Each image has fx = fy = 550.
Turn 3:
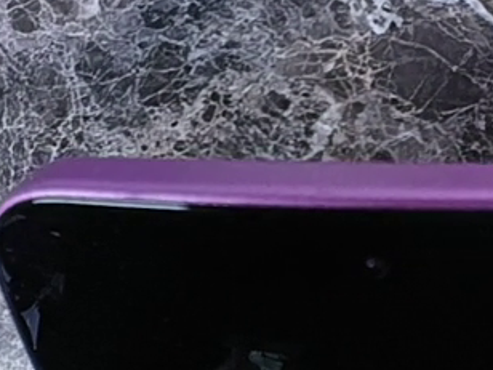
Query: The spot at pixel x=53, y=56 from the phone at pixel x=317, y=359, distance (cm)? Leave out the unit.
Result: 16.4
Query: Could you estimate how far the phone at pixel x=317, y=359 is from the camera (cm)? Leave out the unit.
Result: 5.8
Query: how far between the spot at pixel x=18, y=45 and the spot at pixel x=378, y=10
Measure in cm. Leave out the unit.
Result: 13.1
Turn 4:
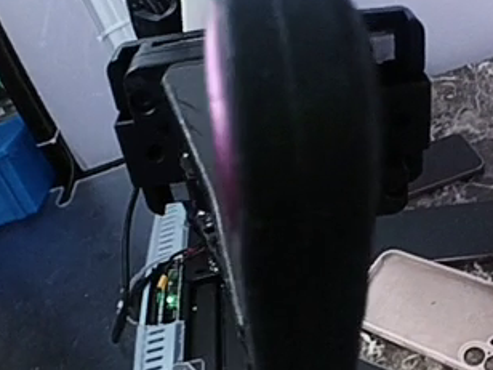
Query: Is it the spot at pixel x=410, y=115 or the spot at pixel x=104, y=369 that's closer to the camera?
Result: spot at pixel x=410, y=115
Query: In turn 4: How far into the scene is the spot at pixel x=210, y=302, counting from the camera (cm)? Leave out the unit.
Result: 51.8
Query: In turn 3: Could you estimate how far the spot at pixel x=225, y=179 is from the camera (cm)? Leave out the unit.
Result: 4.9
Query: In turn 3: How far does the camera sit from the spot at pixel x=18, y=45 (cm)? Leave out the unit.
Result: 19.1
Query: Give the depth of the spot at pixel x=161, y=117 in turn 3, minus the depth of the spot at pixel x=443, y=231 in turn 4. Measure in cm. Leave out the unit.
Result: -29.0
